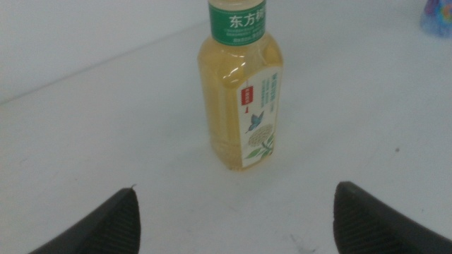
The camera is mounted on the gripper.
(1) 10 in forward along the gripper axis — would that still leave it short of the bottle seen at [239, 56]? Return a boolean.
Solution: False
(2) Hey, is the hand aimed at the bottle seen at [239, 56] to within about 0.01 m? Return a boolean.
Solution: False
